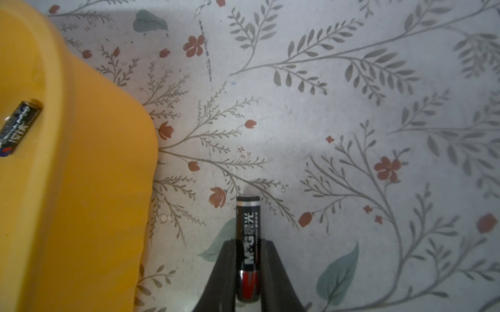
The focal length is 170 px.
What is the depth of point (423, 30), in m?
0.102
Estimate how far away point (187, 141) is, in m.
0.116
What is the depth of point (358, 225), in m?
0.094
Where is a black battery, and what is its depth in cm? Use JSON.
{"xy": [247, 203], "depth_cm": 9.0}
